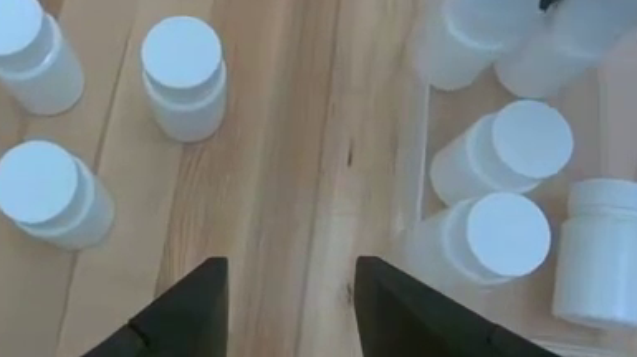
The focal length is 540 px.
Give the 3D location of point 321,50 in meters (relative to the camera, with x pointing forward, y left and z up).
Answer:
(0.324, -0.001, 0.076)

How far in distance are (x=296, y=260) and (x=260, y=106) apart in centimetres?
9.0

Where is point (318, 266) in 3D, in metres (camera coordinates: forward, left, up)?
(0.291, 0.001, -0.047)

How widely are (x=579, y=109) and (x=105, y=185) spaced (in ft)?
0.917

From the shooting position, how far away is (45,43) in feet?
0.768

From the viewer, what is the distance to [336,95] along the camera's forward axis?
31.8 centimetres

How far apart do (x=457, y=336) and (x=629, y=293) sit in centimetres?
23.7

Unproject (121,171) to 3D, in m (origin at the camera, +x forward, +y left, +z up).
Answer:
(0.284, 0.108, 0.004)

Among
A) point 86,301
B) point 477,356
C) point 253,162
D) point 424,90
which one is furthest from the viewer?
point 424,90

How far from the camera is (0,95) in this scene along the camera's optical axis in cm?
28.3

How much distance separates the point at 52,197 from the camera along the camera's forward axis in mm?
207

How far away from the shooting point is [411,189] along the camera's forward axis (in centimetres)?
31.1

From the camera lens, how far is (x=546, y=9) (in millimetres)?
275

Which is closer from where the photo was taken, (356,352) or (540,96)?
(356,352)

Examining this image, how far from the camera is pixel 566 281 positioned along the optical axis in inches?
11.16

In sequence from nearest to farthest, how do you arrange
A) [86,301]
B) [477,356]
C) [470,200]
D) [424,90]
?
1. [477,356]
2. [470,200]
3. [86,301]
4. [424,90]

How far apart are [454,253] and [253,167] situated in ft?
0.380

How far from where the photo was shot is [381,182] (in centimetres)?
30.9

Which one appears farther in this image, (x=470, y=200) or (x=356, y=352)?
(x=356, y=352)

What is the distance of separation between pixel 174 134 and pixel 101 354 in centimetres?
23.2

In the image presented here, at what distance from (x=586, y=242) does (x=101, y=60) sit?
275 millimetres

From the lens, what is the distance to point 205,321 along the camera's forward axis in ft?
0.244

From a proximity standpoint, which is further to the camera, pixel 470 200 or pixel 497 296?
pixel 497 296
